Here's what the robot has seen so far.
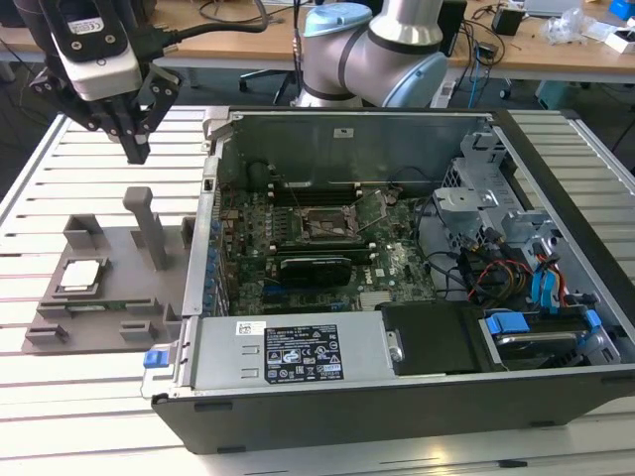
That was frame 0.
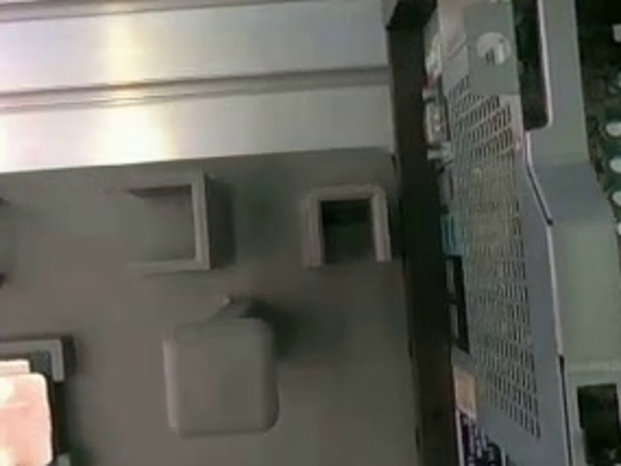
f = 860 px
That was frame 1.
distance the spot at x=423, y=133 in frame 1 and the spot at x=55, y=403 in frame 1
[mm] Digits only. 188
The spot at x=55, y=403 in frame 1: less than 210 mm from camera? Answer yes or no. no
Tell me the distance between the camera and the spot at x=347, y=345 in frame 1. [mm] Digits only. 370
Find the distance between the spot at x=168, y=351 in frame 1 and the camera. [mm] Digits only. 232
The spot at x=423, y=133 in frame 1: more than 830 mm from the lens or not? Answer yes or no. no
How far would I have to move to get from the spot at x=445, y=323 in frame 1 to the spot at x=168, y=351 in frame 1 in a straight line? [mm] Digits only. 158
